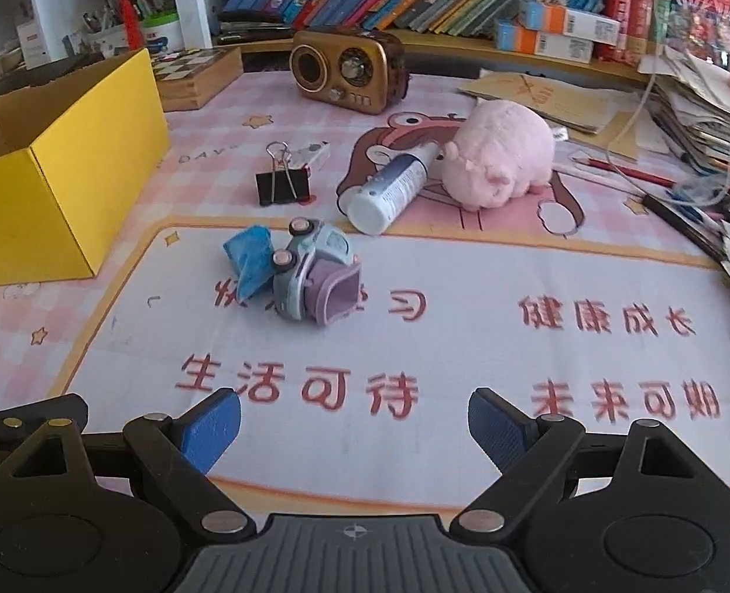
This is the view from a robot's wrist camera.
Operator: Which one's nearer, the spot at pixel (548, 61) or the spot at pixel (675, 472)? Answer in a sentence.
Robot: In the depth comparison of the spot at pixel (548, 61) and the spot at pixel (675, 472), the closer one is the spot at pixel (675, 472).
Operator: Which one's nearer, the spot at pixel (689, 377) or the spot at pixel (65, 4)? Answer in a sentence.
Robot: In the depth comparison of the spot at pixel (689, 377) and the spot at pixel (65, 4), the closer one is the spot at pixel (689, 377).
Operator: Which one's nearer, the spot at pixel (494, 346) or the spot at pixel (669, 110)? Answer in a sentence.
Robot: In the depth comparison of the spot at pixel (494, 346) and the spot at pixel (669, 110), the closer one is the spot at pixel (494, 346).
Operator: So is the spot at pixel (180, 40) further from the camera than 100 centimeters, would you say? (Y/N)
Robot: N
